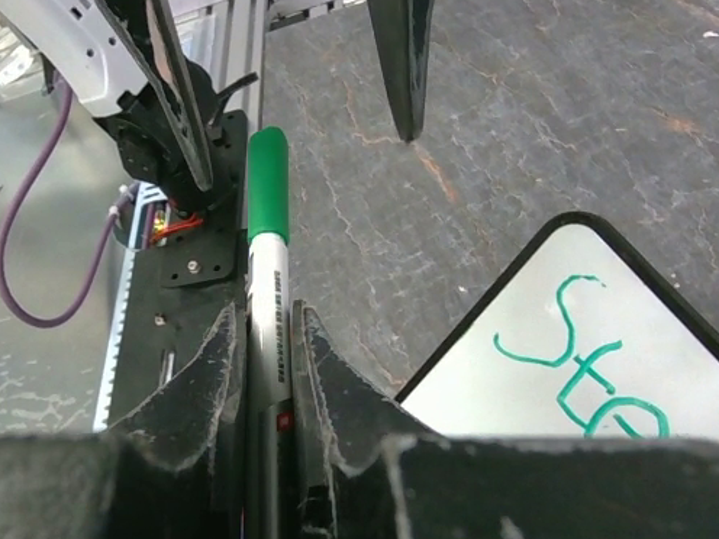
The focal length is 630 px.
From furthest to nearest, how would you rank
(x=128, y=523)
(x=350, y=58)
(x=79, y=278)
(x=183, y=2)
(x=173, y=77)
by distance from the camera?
(x=183, y=2) > (x=350, y=58) > (x=79, y=278) > (x=173, y=77) > (x=128, y=523)

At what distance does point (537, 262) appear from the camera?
296 mm

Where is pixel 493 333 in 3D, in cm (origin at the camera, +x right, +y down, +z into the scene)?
(6.3, 3.1, 31.3)

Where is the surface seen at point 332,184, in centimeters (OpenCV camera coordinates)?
(-2.5, -7.4, 54.3)

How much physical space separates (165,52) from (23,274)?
0.512m

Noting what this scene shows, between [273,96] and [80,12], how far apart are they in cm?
25.5

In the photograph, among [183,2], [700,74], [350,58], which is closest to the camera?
[700,74]

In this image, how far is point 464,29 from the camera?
1.970ft

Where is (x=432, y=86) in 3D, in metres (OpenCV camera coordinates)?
(0.064, -0.166, 0.572)

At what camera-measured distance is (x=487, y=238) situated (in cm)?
47.5

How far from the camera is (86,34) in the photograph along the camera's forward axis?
0.399 metres

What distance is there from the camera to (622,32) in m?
0.545

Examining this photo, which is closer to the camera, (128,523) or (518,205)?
(128,523)

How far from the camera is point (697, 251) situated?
1.412 ft

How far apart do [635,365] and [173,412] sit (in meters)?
0.220

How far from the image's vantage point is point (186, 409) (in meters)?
0.085

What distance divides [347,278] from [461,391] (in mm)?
182

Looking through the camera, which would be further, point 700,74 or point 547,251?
point 700,74

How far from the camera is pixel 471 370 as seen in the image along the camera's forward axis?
32.2 centimetres

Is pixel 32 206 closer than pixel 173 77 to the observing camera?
No

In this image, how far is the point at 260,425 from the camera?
0.383ft

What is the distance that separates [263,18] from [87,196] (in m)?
0.286

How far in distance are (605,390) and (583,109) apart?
1.021 ft
